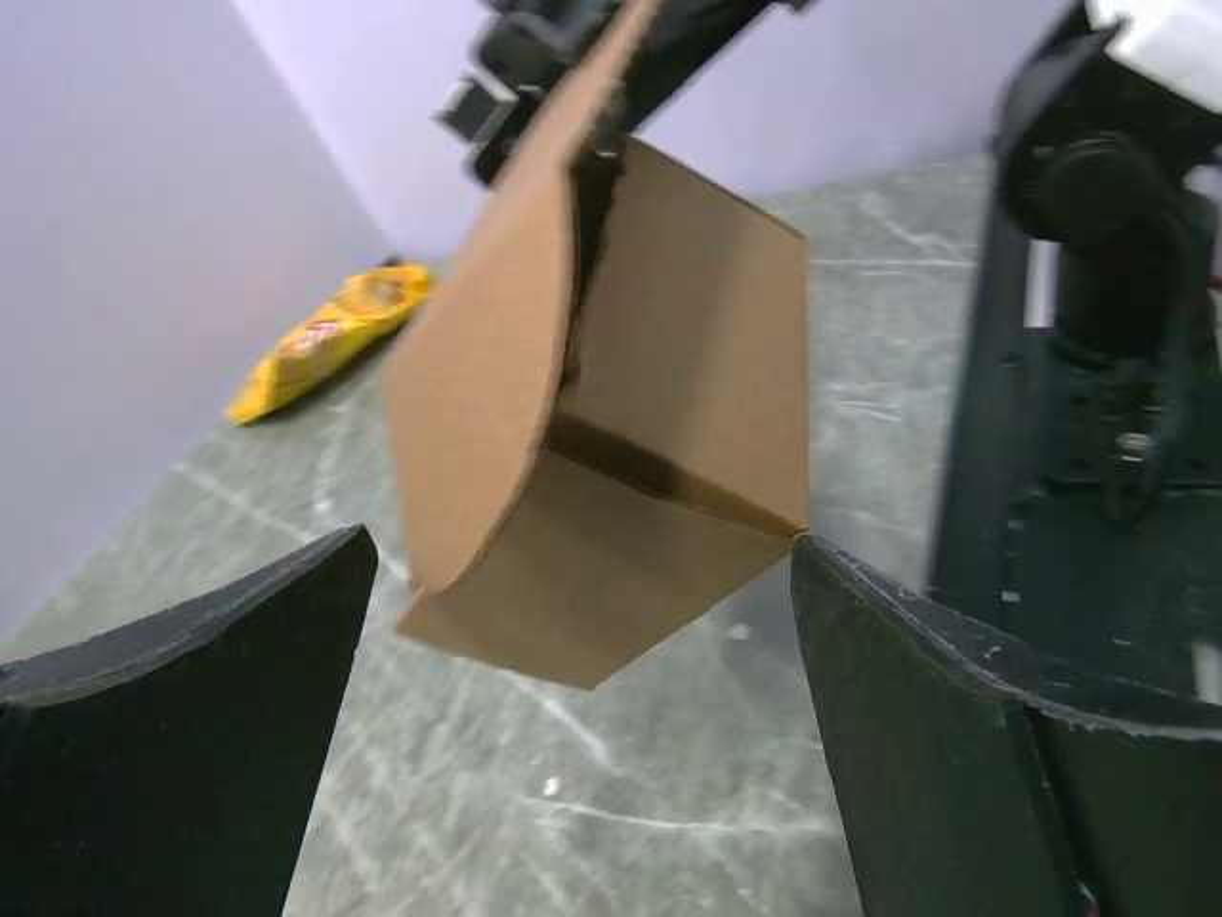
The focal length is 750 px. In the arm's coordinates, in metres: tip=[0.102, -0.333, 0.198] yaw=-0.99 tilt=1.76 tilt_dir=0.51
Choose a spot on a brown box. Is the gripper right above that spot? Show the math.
Brown box: pixel (613, 495)
Spot straight below the gripper: (578, 552)
Error right in the picture ≈ 0.014 m
Error up in the picture ≈ -0.003 m
Picture right, in the arm's axes = (cos(yaw), sin(yaw)) = (cos(-0.99), sin(-0.99)) = (0.549, -0.836)
Picture up, in the arm's axes = (-sin(yaw), cos(yaw)) = (0.836, 0.549)
Move = error right × picture right + error up × picture up = 0.014 × (0.549, -0.836) + (-0.003) × (0.836, 0.549) = (0.005, -0.013) m
Goal = tip + move = (0.102, -0.333) + (0.005, -0.013) = (0.107, -0.346) m
Length of the move = √(0.005² + (-0.013)²) = 0.014 m
Lined up (within 0.02 m)? 0.014 < 0.02, so yes
